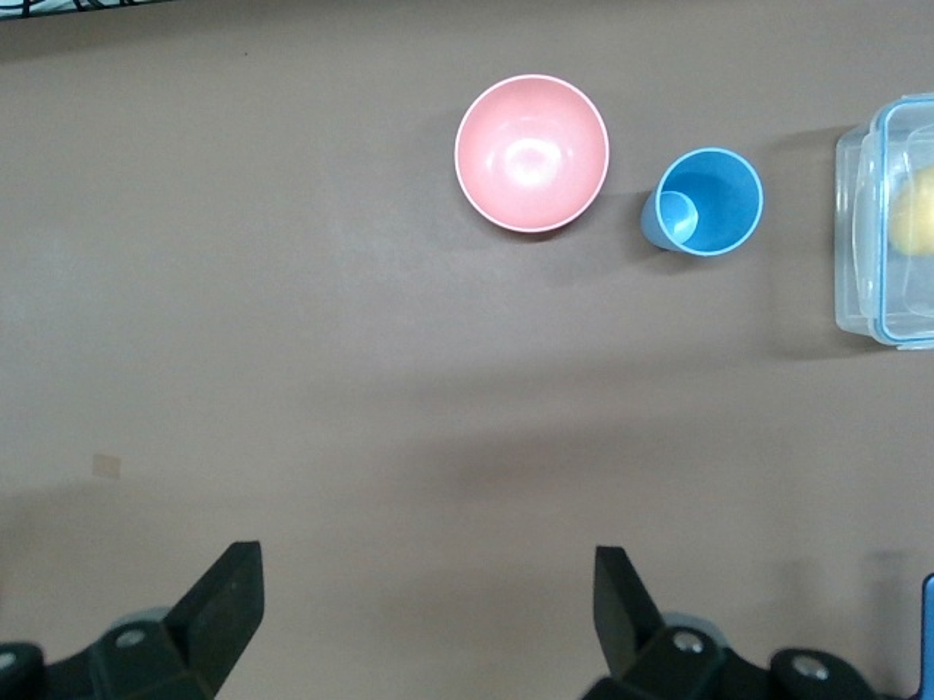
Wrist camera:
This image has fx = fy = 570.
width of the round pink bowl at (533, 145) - 5.3 in
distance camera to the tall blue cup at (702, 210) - 20.8 in
